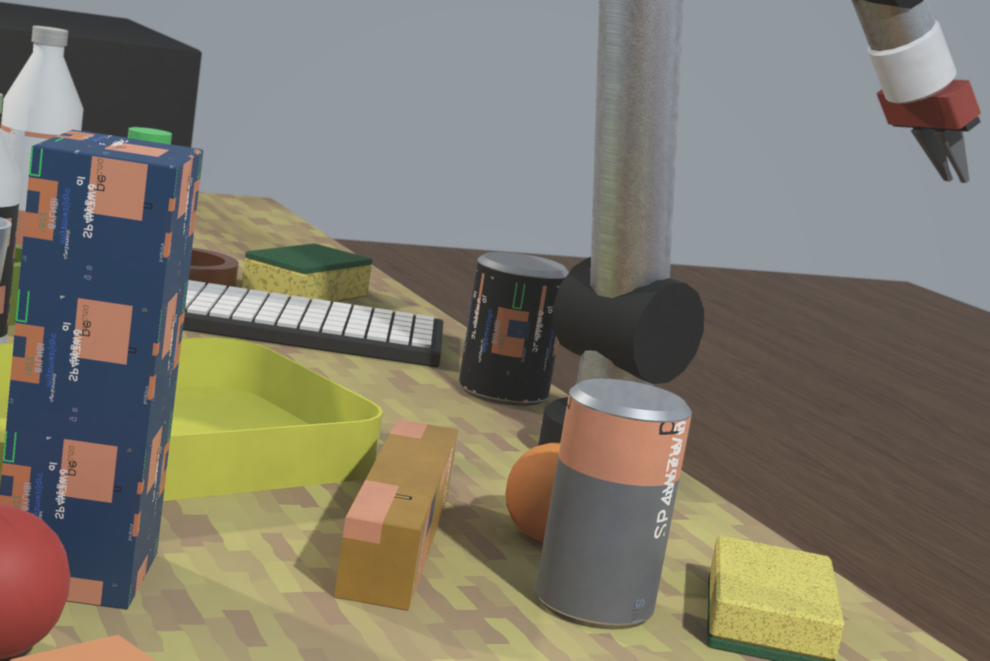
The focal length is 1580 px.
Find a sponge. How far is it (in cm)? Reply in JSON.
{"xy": [308, 272], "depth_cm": 146.3}
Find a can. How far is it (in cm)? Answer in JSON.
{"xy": [612, 502], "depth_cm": 82.2}
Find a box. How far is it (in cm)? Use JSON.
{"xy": [397, 516], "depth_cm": 82.7}
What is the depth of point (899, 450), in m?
4.17
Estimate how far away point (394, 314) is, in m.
1.44
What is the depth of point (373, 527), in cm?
81.6
